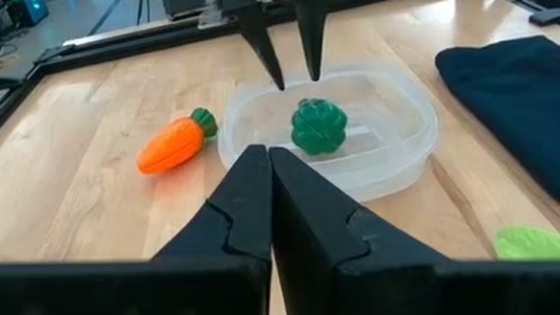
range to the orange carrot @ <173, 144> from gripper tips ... 34.1 cm.
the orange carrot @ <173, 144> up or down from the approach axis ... Down.
